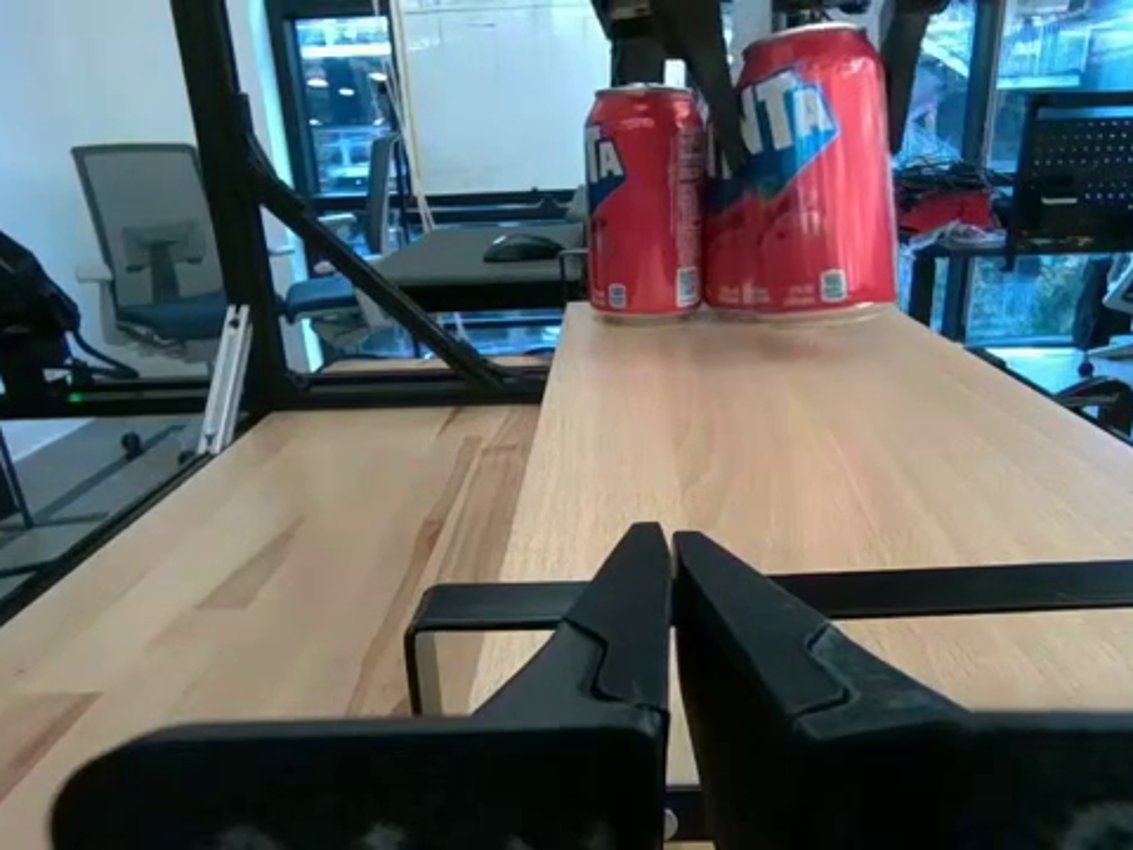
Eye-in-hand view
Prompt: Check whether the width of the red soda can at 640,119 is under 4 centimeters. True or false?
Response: false

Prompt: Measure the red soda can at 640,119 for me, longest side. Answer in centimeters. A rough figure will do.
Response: around 11 centimeters

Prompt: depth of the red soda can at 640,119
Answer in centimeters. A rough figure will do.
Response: around 37 centimeters

